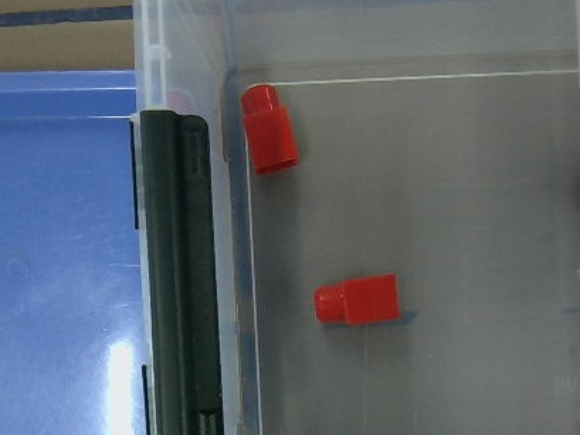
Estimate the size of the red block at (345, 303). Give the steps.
Real size ≈ 5.8 cm
Endpoints: (315, 307), (398, 296)
Size in the image = √((398 − 315)² + (307 − 296)²) = 84 px
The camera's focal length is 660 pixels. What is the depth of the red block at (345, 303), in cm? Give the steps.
Distance = focal length × real size / size in the image = 660 × 5.8 / 84 = 45.6 cm
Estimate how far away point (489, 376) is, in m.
0.490
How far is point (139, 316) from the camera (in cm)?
49.3
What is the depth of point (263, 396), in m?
0.491
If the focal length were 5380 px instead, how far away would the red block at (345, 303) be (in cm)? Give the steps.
Distance = focal length × real size / size in the image = 5380 × 5.8 / 84 = 371.5 cm
